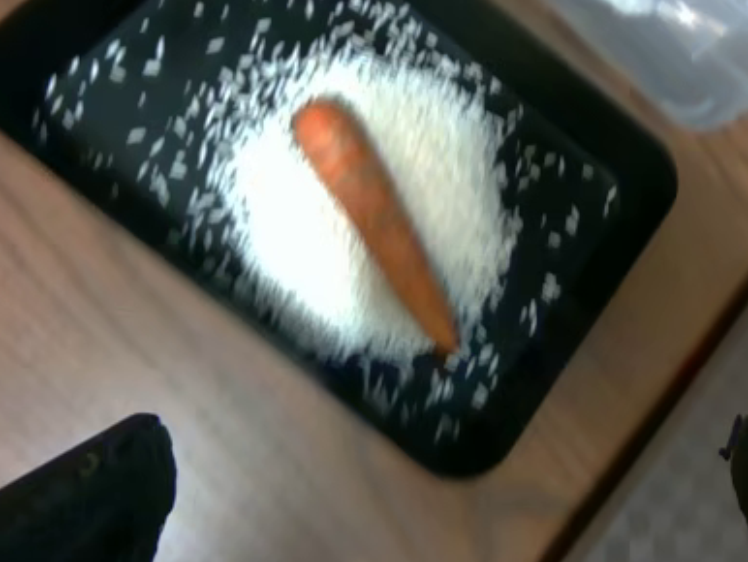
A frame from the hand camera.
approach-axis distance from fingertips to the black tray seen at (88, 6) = 23 cm
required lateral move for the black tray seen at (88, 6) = Left
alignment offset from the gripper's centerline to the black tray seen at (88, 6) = 16 cm left and 4 cm up
